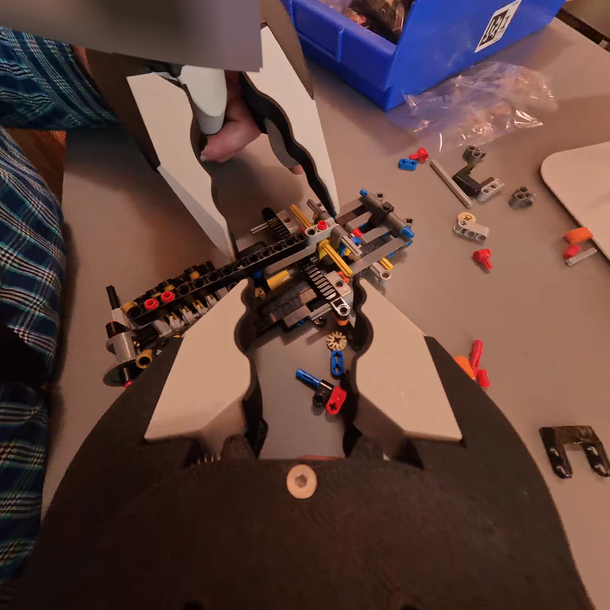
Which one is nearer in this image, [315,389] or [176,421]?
[176,421]

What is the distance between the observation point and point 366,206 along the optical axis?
7.39 inches

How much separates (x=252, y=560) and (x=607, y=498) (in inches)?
7.68

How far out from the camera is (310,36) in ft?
0.842

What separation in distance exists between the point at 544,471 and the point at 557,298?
109 millimetres

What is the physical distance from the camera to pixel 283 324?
0.531ft

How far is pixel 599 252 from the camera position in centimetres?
18.7

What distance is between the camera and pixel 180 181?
13.6cm

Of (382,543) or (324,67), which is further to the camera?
(324,67)

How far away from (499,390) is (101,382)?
0.804 ft

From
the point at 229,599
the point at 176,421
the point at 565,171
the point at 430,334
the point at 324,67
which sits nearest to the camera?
the point at 229,599

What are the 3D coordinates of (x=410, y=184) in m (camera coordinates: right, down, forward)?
(0.091, -0.103, 0.219)

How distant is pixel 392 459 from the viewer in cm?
6.8

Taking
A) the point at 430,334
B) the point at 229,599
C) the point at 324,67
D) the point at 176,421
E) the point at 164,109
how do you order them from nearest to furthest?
1. the point at 229,599
2. the point at 176,421
3. the point at 164,109
4. the point at 430,334
5. the point at 324,67

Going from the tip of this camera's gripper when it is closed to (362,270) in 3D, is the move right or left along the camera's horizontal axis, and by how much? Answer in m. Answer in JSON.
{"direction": "right", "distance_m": 0.038}

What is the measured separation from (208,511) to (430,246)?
0.203m

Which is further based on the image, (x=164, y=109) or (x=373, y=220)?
(x=373, y=220)

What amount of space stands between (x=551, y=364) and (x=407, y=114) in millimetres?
248

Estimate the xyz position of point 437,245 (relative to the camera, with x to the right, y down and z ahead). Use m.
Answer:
(0.101, -0.045, 0.194)

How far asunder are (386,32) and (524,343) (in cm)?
29.1

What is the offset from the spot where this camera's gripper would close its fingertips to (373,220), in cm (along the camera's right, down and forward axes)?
(5.0, -4.6, 3.4)

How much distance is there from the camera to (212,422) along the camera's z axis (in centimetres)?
6.4

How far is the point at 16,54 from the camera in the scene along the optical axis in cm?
18.3

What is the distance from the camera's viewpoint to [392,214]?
178 mm

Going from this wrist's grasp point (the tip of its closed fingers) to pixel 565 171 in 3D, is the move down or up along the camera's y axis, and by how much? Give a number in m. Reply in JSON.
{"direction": "up", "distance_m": 0.097}

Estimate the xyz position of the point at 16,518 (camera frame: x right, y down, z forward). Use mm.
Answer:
(-141, 104, 125)

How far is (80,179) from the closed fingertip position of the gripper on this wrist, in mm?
242
